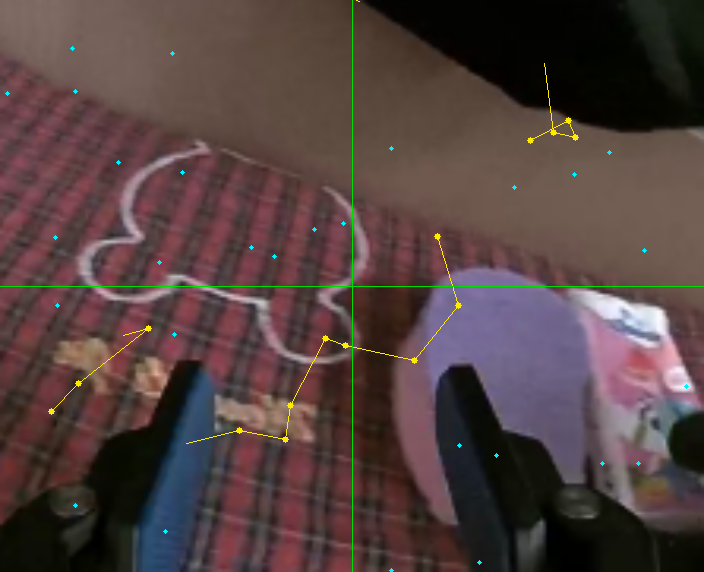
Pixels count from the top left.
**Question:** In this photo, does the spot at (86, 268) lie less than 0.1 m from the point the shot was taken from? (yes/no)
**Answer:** No.

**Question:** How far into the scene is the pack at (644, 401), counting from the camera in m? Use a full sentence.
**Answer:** The image puts the pack at (644, 401) at a depth of 0.224 m.

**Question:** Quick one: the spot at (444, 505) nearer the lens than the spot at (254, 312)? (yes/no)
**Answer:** Yes.

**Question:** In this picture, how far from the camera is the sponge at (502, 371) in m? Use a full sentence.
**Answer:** The depth of the sponge at (502, 371) is 0.210 m.

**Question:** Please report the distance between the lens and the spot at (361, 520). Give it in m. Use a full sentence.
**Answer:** The range from the camera to the spot at (361, 520) is 0.187 m.

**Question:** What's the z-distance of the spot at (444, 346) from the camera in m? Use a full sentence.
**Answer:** The spot at (444, 346) appears at a camera distance of 0.209 m.

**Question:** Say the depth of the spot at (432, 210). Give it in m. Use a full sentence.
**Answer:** Along the camera's viewing axis, the spot at (432, 210) is 0.310 m out.

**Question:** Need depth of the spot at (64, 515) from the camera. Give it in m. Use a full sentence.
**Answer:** The depth of the spot at (64, 515) is 0.074 m.

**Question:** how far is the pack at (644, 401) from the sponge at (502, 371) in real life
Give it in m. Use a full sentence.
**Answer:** The sponge at (502, 371) and the pack at (644, 401) sit about 0.064 m from each other.

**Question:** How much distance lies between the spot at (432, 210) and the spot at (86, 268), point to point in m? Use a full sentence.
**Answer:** From the spot at (432, 210) to the spot at (86, 268) it is 0.165 m.

